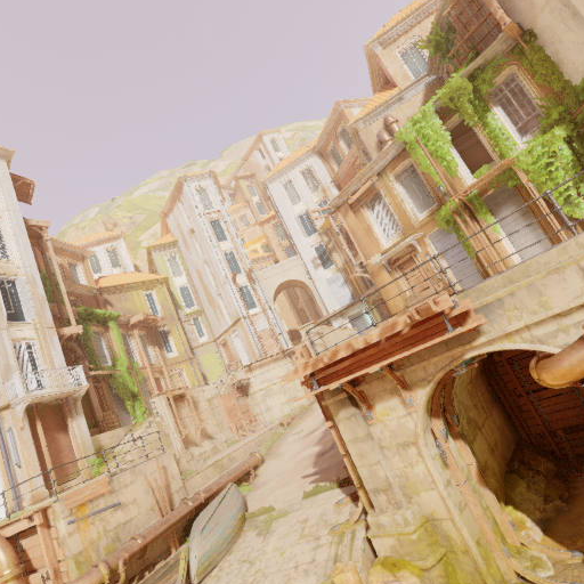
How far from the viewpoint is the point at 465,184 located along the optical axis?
18.2 meters

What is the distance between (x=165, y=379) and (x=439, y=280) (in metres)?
23.1

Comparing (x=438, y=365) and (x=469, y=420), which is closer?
(x=438, y=365)

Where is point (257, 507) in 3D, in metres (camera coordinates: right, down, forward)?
(-1.40, 8.53, 13.84)

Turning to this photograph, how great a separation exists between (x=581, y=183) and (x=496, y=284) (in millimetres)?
10945

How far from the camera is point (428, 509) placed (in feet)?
27.7

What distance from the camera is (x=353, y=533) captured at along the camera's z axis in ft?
30.7

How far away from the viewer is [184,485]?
584 inches

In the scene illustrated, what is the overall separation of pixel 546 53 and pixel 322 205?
76.6ft

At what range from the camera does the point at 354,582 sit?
6.70 meters

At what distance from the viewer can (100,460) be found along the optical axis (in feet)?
58.1

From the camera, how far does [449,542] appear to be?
26.9ft

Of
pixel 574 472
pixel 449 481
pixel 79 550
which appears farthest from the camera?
pixel 574 472

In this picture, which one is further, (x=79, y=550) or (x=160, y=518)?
(x=160, y=518)

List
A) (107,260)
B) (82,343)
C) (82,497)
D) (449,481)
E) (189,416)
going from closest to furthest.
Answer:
(449,481)
(82,497)
(189,416)
(82,343)
(107,260)

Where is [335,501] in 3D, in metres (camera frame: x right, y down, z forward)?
(1.38, 6.74, 11.41)

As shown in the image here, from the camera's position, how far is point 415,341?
8.48 meters

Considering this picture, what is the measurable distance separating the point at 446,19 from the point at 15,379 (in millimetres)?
26290

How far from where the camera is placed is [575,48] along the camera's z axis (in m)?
14.4

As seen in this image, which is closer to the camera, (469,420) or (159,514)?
(469,420)

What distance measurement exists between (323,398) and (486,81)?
15802mm

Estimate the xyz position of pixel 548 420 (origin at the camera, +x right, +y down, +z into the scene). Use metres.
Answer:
(9.45, 4.82, 13.98)

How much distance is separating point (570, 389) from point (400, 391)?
9010 mm
